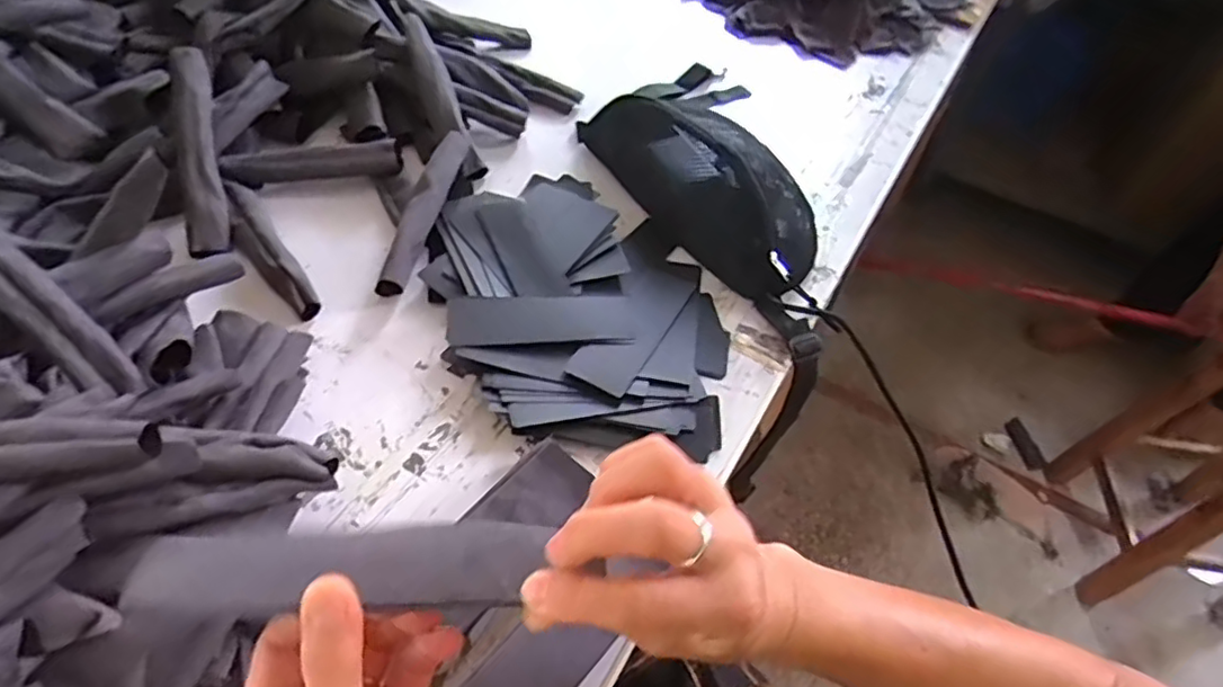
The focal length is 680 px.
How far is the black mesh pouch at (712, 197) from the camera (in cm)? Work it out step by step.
Endpoints: (619, 96), (803, 280)
Actual size ≈ 25.0 cm
Apparent size = √((803 − 619)² + (280 − 96)²) = 260 px
Depth = focal length × actual size / apparent size = 680 × 25.0 / 260 = 65.4 cm
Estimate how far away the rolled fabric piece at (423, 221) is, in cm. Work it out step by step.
Endpoints: (458, 132), (381, 296)
Actual size ≈ 16.3 cm
Apparent size = √((458 − 381)² + (296 − 132)²) = 181 px
Depth = focal length × actual size / apparent size = 680 × 16.3 / 181 = 61.2 cm
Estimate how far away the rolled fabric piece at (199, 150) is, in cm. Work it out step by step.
Endpoints: (183, 46), (211, 254)
Actual size ≈ 18.6 cm
Apparent size = √((211 − 183)² + (254 − 46)²) = 210 px
Depth = focal length × actual size / apparent size = 680 × 18.6 / 210 = 60.2 cm
